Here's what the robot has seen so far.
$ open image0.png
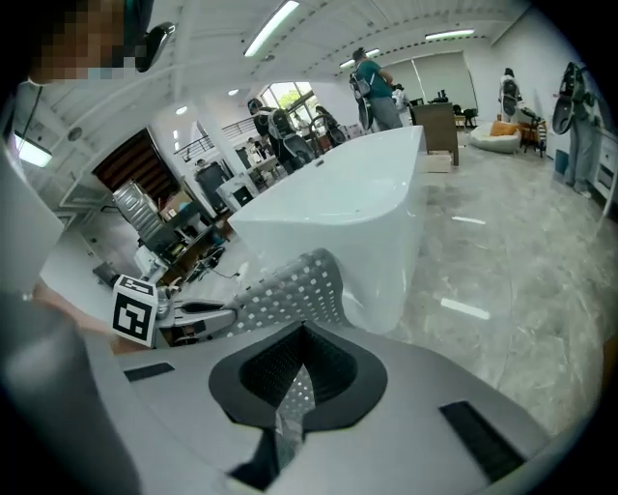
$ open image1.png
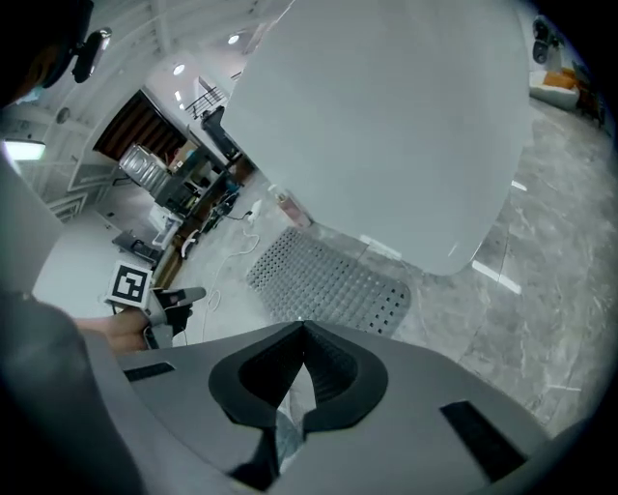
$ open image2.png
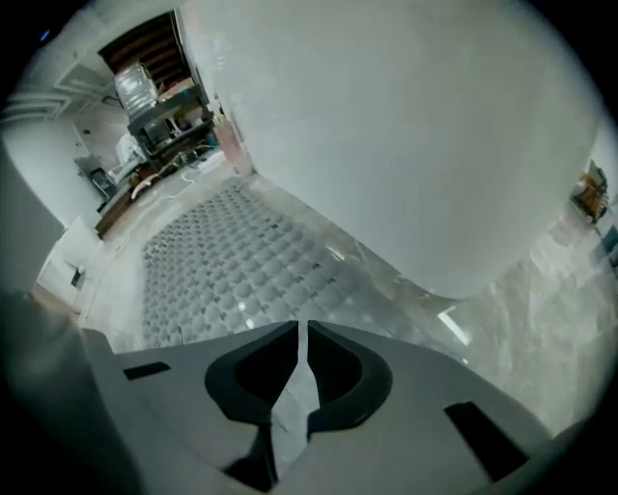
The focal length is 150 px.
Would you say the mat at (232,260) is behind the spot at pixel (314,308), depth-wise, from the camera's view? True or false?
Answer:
True.
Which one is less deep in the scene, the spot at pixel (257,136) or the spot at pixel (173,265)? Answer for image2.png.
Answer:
The spot at pixel (173,265).
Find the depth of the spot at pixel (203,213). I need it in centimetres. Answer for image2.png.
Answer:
34.2 centimeters.
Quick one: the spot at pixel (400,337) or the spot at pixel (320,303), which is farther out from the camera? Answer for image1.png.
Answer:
The spot at pixel (320,303).
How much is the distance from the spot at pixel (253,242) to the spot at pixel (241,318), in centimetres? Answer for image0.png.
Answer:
47.2 centimeters.
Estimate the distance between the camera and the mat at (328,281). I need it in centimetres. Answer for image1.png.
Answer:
49.7 centimeters.
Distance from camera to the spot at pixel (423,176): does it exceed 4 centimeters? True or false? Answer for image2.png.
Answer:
True.
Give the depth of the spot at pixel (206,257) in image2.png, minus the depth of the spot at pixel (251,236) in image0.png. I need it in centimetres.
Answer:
-36.7 centimeters.
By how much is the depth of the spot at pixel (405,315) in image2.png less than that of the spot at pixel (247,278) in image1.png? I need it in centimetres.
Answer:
62.3 centimeters.
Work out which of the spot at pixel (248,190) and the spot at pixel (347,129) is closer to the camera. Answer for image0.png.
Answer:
The spot at pixel (248,190).
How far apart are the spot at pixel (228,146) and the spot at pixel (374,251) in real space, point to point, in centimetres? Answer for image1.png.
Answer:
308.1 centimeters.
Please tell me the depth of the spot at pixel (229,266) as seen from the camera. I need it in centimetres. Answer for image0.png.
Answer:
158.1 centimeters.
